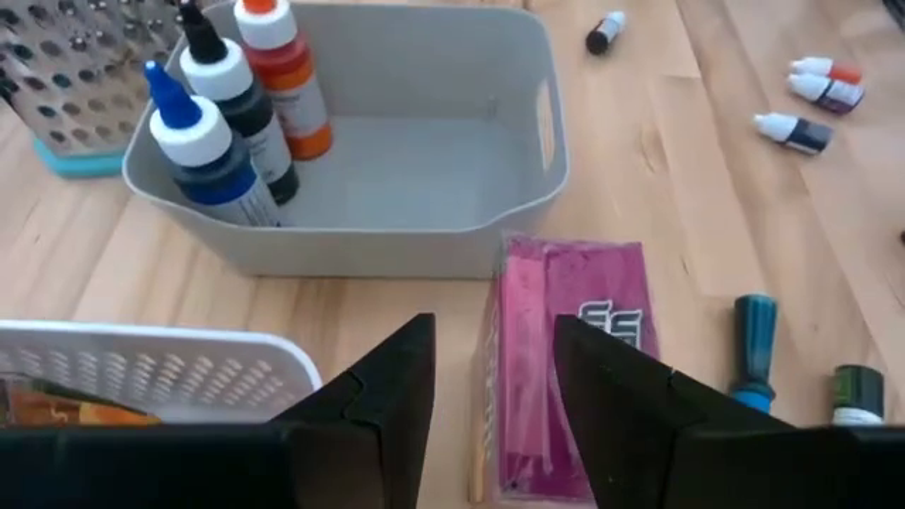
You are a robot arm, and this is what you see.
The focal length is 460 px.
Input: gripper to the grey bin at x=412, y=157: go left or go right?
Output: left
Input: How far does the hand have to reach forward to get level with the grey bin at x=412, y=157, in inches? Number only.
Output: 8.3
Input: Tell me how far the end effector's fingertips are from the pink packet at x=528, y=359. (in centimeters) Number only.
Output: 1.5
